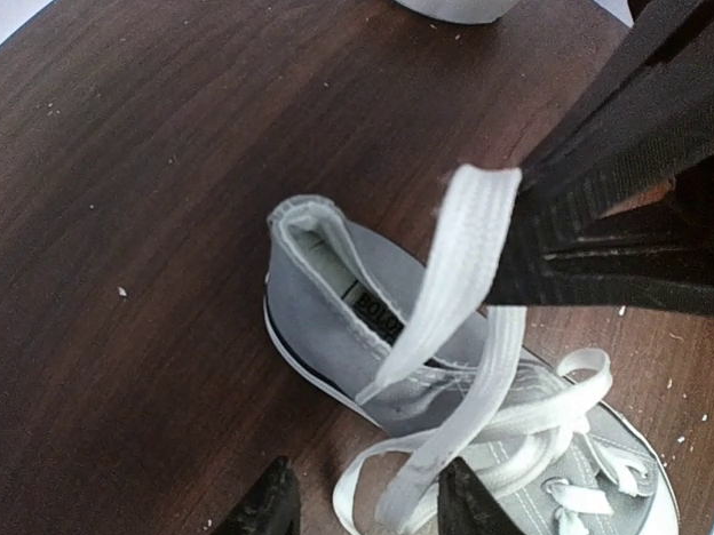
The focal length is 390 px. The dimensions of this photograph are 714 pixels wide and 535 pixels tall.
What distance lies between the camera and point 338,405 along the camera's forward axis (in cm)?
15.9

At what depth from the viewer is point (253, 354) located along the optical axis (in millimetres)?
161

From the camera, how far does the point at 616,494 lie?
0.364ft

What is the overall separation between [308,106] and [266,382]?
149mm

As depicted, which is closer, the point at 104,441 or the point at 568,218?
the point at 568,218

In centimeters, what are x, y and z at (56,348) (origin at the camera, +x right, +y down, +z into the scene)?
(-14.7, 3.8, 14.6)

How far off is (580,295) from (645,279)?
14 mm

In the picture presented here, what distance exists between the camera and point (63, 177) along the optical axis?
172 millimetres

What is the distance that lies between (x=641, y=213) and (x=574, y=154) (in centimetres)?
3.9

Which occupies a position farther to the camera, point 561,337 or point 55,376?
point 561,337

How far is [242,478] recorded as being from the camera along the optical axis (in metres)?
0.143

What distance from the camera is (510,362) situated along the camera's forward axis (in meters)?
0.086

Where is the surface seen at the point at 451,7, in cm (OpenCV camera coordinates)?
(6.7, -18.9, 23.1)

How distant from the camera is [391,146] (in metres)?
0.203

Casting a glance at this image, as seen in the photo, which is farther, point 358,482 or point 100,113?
point 100,113

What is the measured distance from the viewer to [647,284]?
0.201ft

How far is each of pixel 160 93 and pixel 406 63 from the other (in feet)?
0.512
